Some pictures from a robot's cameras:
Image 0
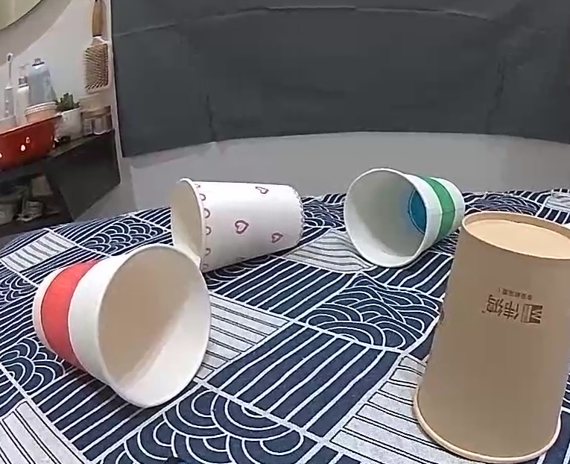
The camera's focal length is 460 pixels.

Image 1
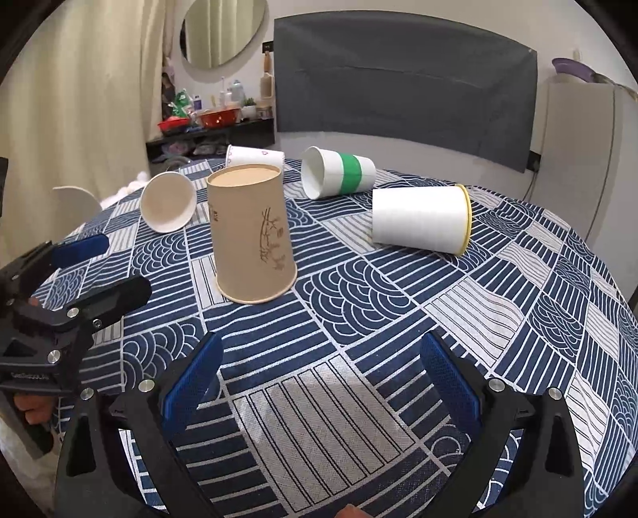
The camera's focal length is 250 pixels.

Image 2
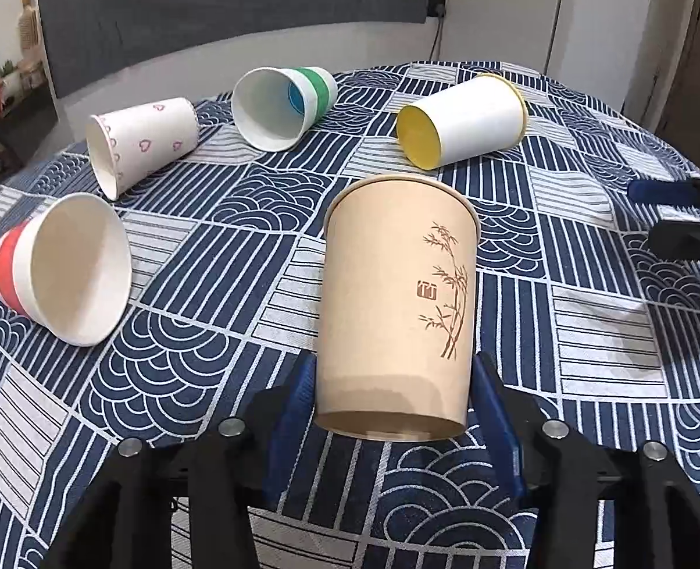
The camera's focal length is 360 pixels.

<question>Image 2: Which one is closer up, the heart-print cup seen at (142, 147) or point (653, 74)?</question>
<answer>It's the heart-print cup seen at (142, 147).</answer>
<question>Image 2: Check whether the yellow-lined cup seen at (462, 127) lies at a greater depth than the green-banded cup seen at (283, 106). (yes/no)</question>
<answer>no</answer>
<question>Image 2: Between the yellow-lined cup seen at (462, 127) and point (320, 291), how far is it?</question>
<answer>I'd say 15.9 centimeters.</answer>
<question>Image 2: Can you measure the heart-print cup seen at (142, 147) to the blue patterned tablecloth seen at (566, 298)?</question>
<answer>Roughly 31.3 centimeters.</answer>
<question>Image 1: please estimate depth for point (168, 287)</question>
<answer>The depth is 18.7 centimeters.</answer>
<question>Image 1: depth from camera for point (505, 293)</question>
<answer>I'd estimate 18.0 centimeters.</answer>
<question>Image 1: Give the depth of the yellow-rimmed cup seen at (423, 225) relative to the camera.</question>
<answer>20.1 centimeters or so.</answer>
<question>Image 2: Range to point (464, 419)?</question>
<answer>Approximately 10.5 centimeters.</answer>
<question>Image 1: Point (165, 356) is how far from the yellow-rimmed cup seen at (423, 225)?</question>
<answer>~22.8 centimeters</answer>
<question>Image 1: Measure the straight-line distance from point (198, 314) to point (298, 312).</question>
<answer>Best guess: 7.5 centimeters.</answer>
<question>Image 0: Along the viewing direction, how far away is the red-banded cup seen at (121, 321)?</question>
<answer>19.7 centimeters.</answer>
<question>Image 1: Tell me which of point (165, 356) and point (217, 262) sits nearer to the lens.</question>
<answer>Pretty sure it's point (165, 356).</answer>
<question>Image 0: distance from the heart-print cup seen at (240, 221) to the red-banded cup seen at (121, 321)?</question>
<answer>Around 14.7 centimeters, point to point.</answer>
